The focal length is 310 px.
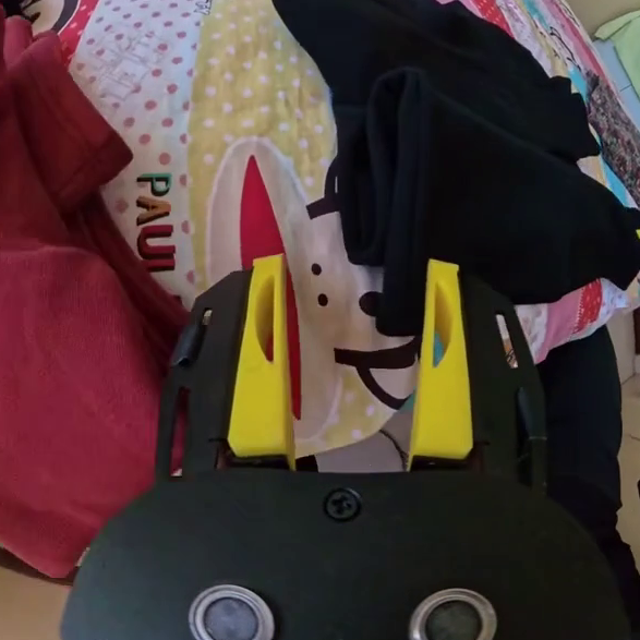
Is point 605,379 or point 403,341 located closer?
point 403,341

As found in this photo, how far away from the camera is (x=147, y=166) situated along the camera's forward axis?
16.7 centimetres

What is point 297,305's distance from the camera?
0.653ft

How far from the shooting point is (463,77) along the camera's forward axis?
24.2cm

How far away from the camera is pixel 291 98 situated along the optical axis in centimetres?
20.2

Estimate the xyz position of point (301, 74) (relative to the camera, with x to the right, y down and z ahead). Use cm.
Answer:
(-2.2, -20.3, 20.5)

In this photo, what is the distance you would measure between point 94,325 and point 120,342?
0.037ft

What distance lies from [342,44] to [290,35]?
0.208 feet

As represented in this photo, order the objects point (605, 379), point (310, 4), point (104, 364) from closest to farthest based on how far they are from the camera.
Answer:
point (104, 364) < point (310, 4) < point (605, 379)

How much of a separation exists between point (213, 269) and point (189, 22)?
22.4cm

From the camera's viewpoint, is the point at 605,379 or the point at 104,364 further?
the point at 605,379

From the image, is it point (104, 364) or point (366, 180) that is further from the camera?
point (366, 180)

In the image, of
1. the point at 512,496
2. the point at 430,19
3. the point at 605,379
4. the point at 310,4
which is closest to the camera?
the point at 512,496

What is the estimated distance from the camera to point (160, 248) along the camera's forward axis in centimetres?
17.1

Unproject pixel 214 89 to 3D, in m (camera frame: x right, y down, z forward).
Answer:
(-0.086, -0.166, 0.181)

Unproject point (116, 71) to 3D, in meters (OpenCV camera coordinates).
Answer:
(-0.166, -0.177, 0.155)

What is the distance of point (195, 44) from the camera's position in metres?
0.173

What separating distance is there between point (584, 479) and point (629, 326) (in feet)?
8.021

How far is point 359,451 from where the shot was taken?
86.8cm

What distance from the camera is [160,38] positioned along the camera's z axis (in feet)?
0.536

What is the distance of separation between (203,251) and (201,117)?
0.325 ft

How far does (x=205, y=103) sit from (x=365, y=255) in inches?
6.43

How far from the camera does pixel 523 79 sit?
284mm
